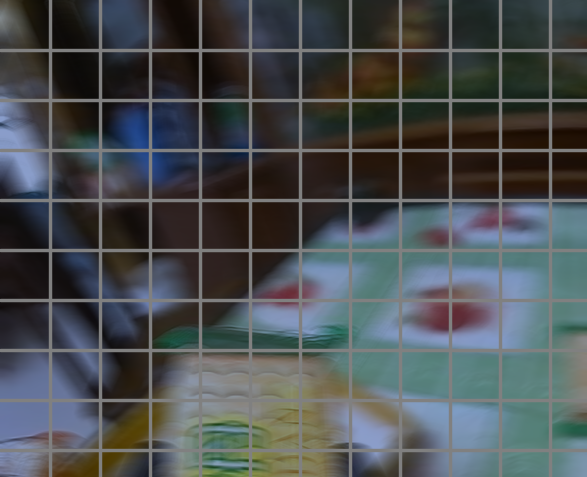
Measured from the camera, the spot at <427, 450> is 0.26 m away.
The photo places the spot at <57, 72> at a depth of 1.83 m.
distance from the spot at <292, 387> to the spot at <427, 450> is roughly 0.19 m
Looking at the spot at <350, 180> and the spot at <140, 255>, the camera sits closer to the spot at <350, 180>.
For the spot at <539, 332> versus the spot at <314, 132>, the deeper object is the spot at <314, 132>.
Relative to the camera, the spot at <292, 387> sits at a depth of 0.12 m.
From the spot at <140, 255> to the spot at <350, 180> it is 1.24 m.
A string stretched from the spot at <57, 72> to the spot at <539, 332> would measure 2.20 m.
